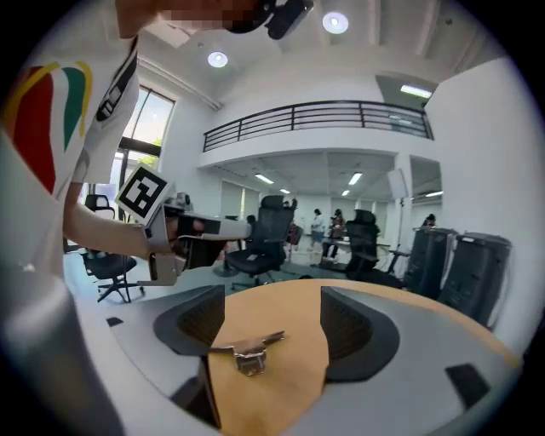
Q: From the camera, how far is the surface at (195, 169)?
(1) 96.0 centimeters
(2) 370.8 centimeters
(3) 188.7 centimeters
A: (2)
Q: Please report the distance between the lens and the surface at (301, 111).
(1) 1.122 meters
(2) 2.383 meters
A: (2)
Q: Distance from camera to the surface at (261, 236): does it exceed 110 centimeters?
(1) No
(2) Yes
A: (2)
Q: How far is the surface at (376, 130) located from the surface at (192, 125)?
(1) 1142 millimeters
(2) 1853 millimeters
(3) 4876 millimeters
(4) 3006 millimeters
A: (3)
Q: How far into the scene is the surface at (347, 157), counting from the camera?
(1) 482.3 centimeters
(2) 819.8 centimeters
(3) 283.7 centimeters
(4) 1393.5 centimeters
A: (3)
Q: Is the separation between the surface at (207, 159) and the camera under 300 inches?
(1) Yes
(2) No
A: (1)
